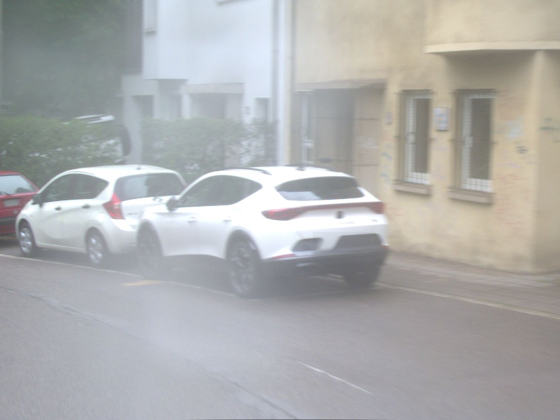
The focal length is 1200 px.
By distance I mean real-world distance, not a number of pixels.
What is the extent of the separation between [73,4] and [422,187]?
59.8 ft

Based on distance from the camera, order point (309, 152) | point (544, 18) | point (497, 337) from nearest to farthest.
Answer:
1. point (497, 337)
2. point (544, 18)
3. point (309, 152)

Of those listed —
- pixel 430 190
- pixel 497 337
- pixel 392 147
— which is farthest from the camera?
pixel 392 147

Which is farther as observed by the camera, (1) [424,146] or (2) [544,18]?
(1) [424,146]

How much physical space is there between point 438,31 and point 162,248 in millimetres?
4739

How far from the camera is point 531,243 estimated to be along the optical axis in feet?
49.1

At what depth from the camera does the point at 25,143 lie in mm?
26041

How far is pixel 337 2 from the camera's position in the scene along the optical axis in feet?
66.7

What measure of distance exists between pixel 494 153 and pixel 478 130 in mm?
554

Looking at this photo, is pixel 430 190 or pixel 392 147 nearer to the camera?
pixel 430 190

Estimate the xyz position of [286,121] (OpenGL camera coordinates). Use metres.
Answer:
(0.13, 1.63, -22.22)

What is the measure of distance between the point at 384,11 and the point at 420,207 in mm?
3219

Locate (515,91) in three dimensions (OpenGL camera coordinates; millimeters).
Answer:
(2982, 1490, -15183)

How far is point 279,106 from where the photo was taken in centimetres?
2259

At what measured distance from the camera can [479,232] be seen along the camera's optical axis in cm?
1610

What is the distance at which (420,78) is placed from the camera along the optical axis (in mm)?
17576

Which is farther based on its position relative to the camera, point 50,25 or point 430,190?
point 50,25

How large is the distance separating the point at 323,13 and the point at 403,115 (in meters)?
3.51

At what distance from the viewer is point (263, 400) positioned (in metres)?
8.24

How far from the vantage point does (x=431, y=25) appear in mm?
17237

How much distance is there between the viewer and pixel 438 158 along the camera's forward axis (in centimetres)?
1695

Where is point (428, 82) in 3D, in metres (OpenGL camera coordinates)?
(2.15, 1.83, -17.41)

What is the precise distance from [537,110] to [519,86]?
19.7 inches
